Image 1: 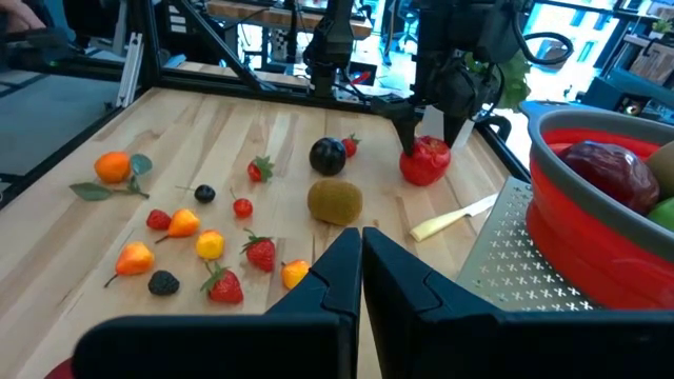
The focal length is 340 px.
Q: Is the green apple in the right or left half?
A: right
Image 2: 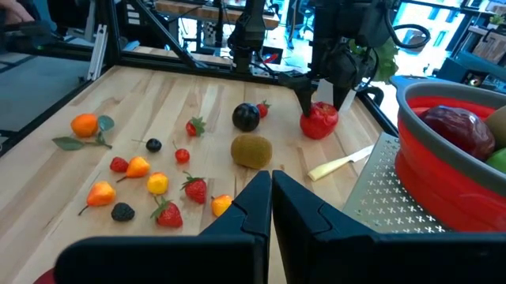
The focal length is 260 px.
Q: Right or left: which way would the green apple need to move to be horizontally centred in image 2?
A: left
